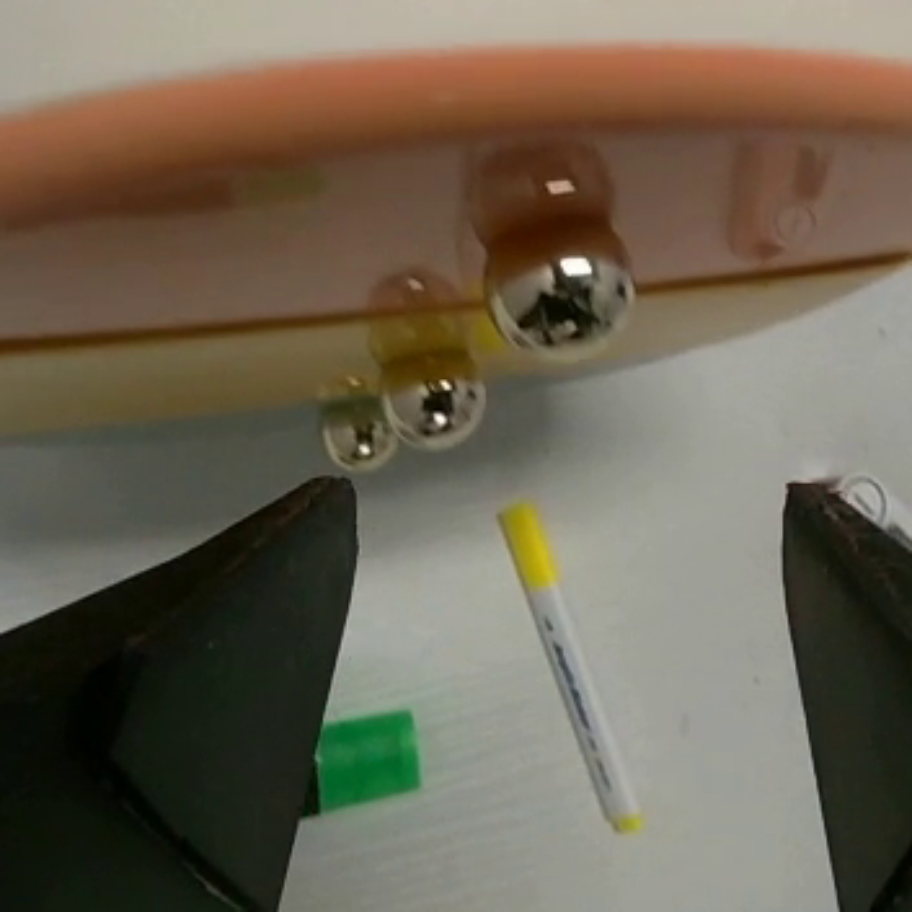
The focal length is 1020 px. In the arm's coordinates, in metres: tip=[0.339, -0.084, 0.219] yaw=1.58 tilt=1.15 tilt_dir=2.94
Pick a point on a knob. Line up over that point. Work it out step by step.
Knob: at (432, 391)
Where the gripper would land: (316, 564)
Error right in the image ≈ -0.003 m
Error up in the image ≈ 0.030 m
Image right, in the arm's axes = (cos(yaw), sin(yaw)) = (cos(1.58), sin(1.58)) = (-0.009, 1.000)
Image up, in the arm's axes = (-sin(yaw), cos(yaw)) = (-1.000, -0.009)
Move = error right × image right + error up × image up = -0.003 × (-0.009, 1.000) + 0.030 × (-1.000, -0.009) = (-0.030, -0.003) m
Goal = tip + move = (0.339, -0.084) + (-0.030, -0.003) = (0.309, -0.087) m
Distance to move = √((-0.030)² + (-0.003)²) = 0.030 m
Already lined up (within 0.02 m)? 0.030 ≥ 0.02, so no
